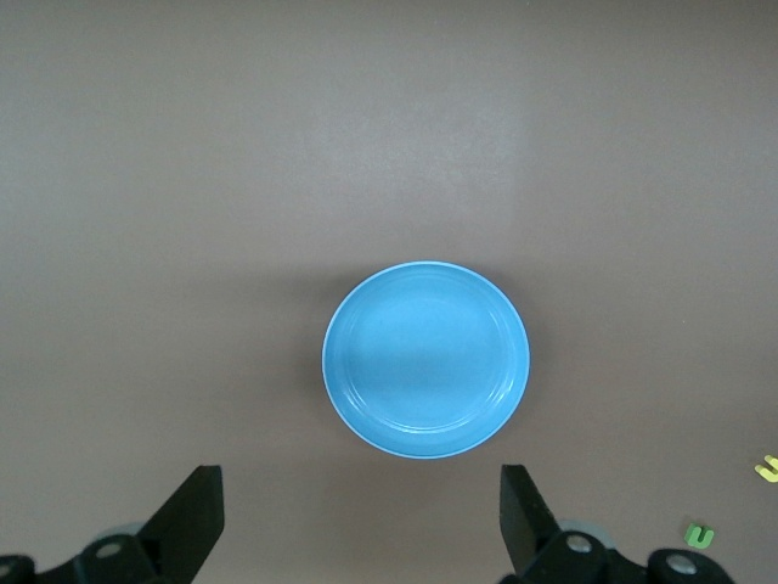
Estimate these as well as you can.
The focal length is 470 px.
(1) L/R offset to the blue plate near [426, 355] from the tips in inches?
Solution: right 1.7
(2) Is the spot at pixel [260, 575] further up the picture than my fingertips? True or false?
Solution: false
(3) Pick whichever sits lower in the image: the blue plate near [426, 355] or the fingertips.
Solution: the fingertips
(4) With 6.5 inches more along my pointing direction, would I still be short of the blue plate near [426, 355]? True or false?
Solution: true
